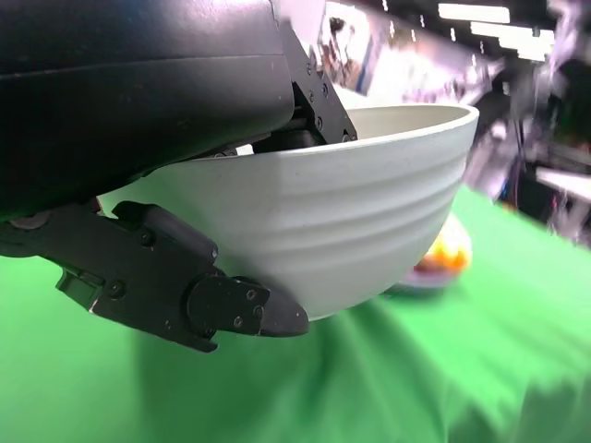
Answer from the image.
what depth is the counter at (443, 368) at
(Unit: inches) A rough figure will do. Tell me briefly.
That's 10 inches.

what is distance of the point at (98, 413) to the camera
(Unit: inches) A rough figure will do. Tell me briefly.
Close to 7 inches.

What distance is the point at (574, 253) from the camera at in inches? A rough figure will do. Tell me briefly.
Depth: 24 inches.

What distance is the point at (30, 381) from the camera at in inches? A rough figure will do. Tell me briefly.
About 7 inches from the camera.

